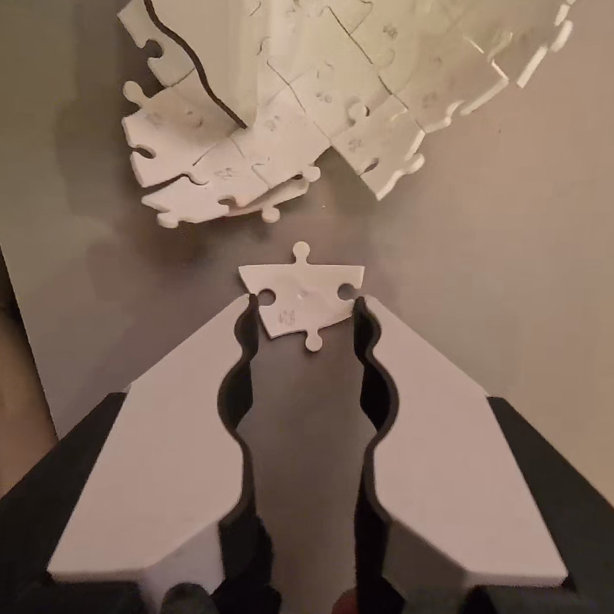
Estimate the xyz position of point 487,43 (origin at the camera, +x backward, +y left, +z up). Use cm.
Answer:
(-13.1, -4.8, 6.8)

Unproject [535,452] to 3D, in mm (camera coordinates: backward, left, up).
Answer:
(-79, -40, -26)

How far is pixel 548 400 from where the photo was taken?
0.503 ft

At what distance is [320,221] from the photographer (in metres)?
0.161

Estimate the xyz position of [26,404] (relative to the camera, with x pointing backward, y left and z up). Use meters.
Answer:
(-0.164, 0.099, -0.036)

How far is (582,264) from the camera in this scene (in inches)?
6.32

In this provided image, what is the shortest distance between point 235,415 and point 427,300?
84 millimetres

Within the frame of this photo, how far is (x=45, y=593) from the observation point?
0.188 ft

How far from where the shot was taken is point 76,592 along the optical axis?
5.7 centimetres

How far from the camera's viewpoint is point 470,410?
3.51 inches

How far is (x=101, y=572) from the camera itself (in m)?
0.060

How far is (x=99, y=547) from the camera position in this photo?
0.063 m

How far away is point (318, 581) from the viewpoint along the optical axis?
14.3cm
